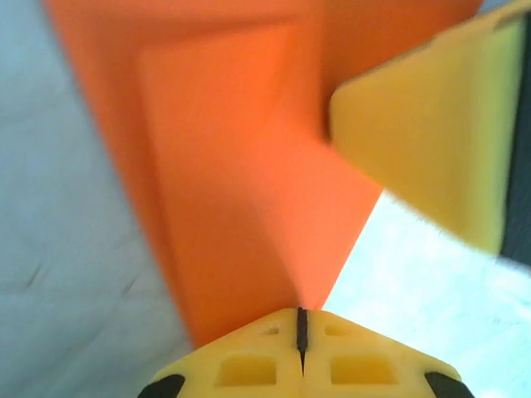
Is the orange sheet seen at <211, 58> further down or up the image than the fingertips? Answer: up
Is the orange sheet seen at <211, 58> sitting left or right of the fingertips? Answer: left
